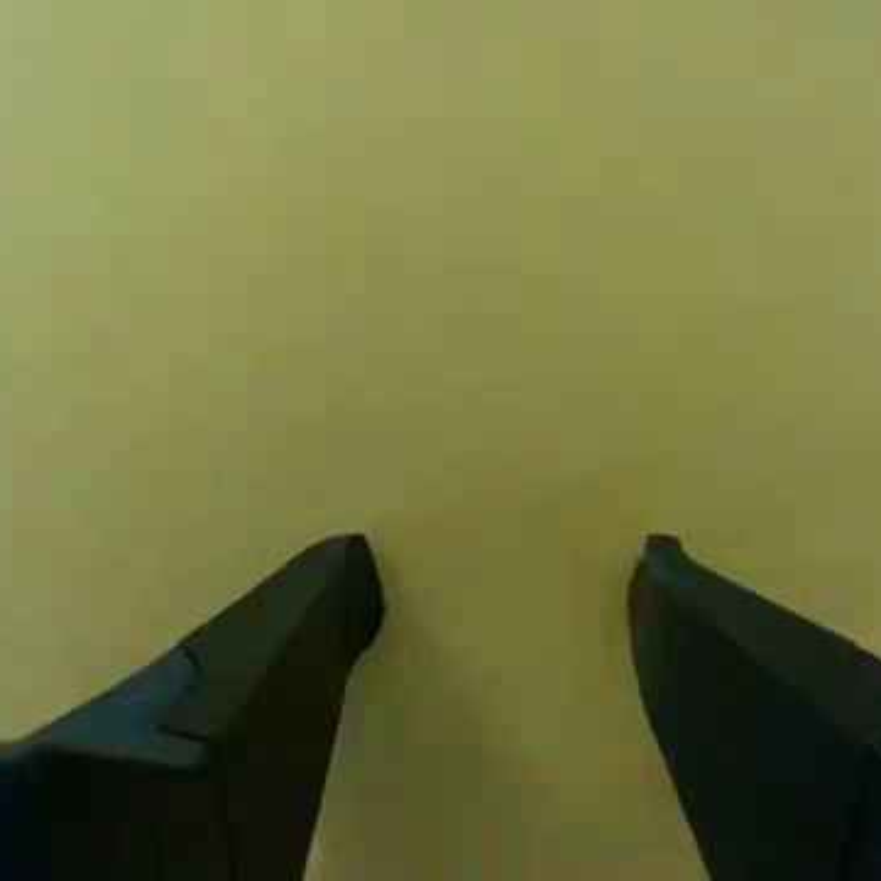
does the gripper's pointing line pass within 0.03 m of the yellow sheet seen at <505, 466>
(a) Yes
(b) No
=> a
